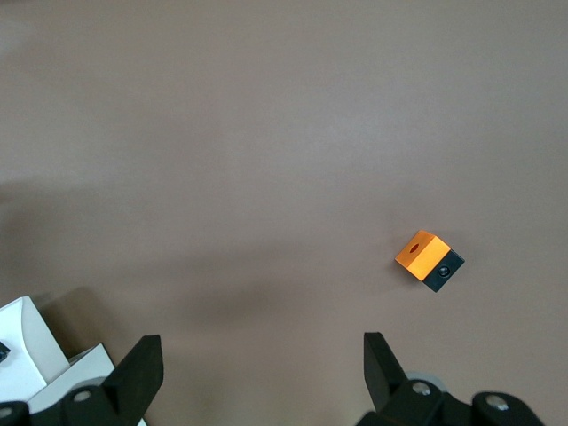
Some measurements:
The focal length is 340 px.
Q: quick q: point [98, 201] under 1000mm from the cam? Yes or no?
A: Yes
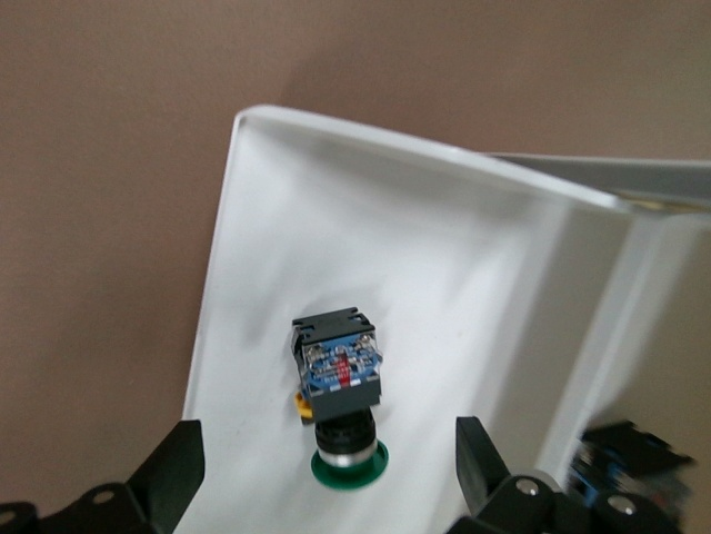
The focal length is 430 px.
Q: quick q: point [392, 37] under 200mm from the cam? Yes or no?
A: No
